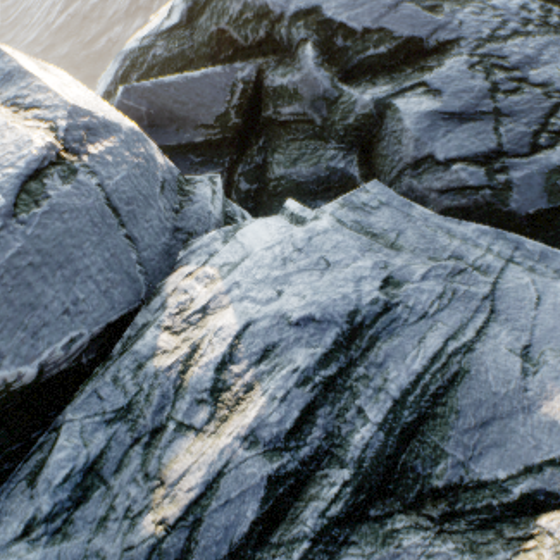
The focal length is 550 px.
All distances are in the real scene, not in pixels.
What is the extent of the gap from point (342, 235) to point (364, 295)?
3.69ft

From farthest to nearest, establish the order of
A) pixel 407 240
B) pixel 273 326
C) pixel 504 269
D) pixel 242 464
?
pixel 407 240
pixel 504 269
pixel 273 326
pixel 242 464

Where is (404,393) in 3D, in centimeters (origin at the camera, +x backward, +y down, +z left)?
(-468, 96, -102)

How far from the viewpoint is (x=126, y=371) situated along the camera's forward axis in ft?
17.6

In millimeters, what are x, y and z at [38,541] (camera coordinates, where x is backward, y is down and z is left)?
(-4516, 2246, 2072)

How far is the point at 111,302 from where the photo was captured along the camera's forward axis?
5658 mm

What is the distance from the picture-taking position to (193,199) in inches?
300

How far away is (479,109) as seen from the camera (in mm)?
8490

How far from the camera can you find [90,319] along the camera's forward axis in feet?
17.6

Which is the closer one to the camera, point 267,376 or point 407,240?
point 267,376

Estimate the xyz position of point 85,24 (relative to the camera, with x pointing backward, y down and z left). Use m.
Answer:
(-76.59, -35.63, 27.47)

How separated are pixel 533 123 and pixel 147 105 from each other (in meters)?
6.73

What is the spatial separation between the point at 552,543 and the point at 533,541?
115mm

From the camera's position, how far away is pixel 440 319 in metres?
5.28

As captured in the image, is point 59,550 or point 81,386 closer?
point 59,550

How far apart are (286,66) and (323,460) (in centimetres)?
779

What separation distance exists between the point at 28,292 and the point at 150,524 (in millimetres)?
2340

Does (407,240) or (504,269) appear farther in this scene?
(407,240)

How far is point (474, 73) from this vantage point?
29.3ft

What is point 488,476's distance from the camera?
428cm

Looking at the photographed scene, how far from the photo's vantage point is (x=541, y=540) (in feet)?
12.8

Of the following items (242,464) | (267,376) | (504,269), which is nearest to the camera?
(242,464)

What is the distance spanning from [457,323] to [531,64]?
227 inches
